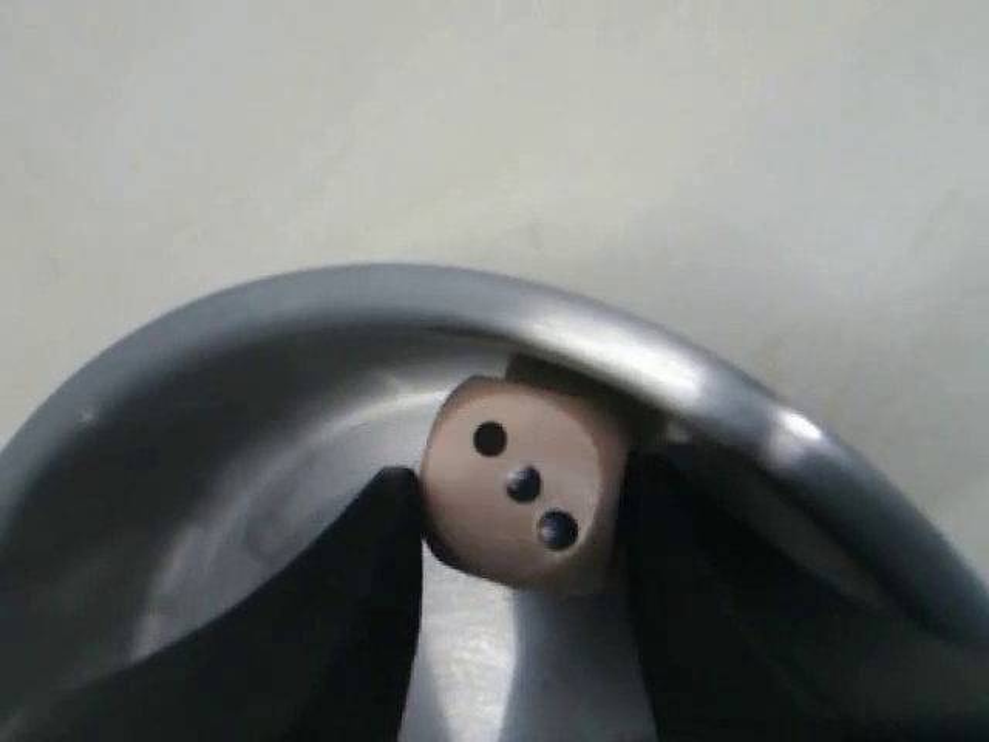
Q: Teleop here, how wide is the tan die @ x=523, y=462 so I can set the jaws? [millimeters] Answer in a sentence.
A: In reality, the tan die @ x=523, y=462 is 28 mm wide.
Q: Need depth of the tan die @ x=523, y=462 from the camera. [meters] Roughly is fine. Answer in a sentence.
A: Measured from the camera, the tan die @ x=523, y=462 is 0.11 m away.
